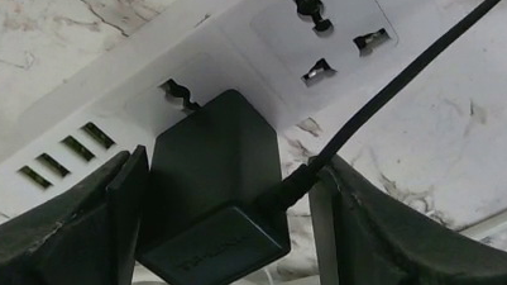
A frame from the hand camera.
**To slide the plug seen at (209, 233) until it touches the white power strip seen at (324, 8), which way, right or left, must the plug seen at (209, 233) be pushed as seen in the image?
(A) left
(B) right**
(B)

**If someone meant to list the plug seen at (209, 233) and the white power strip seen at (324, 8) from right to left but mistakenly went left to right, which would they name first, the plug seen at (209, 233) or the white power strip seen at (324, 8)?
(A) the white power strip
(B) the plug**
(B)

